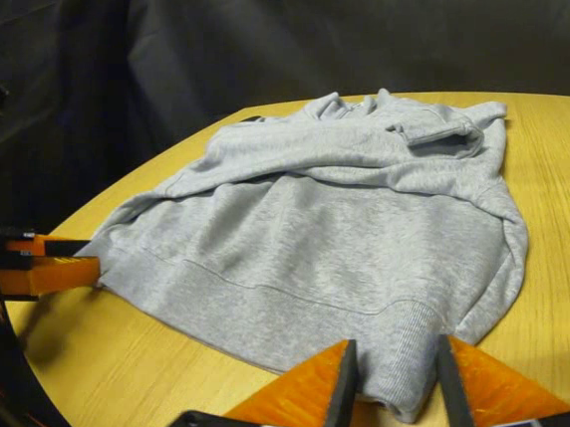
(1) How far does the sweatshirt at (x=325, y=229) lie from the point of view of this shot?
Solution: 26.3cm
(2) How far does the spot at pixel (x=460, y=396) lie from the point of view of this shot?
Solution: 7.8cm
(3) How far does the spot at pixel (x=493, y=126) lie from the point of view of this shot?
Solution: 31.6cm
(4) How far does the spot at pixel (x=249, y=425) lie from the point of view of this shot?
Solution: 7.3cm
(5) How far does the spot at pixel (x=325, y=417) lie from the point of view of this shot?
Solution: 8.2cm
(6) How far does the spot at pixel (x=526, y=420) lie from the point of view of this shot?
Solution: 4.9cm
